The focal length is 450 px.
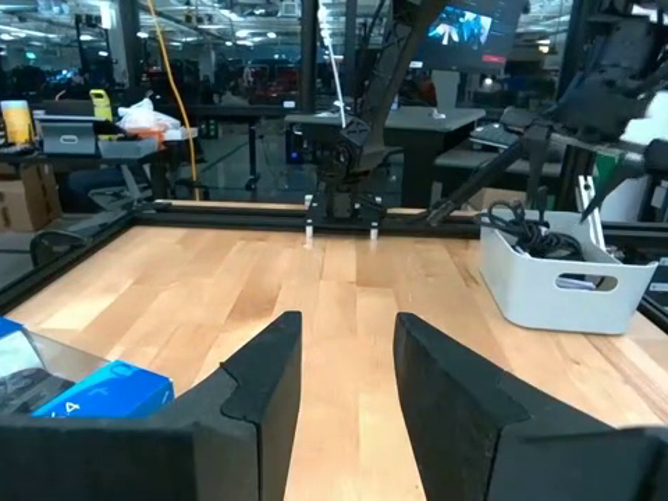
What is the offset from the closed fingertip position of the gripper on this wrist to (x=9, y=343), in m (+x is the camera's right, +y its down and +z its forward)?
(-0.250, 0.050, 0.214)

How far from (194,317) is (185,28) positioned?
355.1cm

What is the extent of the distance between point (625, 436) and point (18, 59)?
4.453 meters

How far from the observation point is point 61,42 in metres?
3.409

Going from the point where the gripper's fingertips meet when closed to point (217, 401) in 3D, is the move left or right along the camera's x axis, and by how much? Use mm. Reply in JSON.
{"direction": "left", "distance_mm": 20}

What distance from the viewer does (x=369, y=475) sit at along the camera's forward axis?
302mm

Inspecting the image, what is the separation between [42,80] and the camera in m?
3.431

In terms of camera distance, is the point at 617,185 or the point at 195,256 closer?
the point at 617,185

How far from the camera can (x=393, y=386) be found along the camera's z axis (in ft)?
1.288

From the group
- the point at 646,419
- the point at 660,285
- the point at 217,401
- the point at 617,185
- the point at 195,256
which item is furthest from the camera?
the point at 660,285

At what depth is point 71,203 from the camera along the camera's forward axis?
337.8 centimetres

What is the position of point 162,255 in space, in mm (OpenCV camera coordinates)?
(-258, 7, 660)

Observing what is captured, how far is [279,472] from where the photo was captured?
7.5 centimetres

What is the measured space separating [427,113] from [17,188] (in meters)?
3.029

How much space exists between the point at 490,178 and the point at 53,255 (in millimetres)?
666

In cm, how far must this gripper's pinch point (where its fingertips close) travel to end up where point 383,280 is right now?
49.7

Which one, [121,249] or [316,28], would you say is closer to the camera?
[121,249]

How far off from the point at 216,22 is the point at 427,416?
3883 mm

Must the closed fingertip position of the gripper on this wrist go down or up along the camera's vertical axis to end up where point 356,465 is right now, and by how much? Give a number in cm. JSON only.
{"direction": "down", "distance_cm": 12.8}

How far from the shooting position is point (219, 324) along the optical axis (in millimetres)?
478

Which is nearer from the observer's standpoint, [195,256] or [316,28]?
[195,256]

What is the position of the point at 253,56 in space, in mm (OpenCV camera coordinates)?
(-630, -1520, 3499)

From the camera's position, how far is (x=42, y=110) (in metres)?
2.118

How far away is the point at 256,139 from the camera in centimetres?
361.0

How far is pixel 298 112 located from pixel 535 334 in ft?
3.345

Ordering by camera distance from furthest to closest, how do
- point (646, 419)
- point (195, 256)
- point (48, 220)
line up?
point (48, 220), point (195, 256), point (646, 419)

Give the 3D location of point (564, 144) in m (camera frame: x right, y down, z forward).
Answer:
(0.260, -0.120, 0.524)
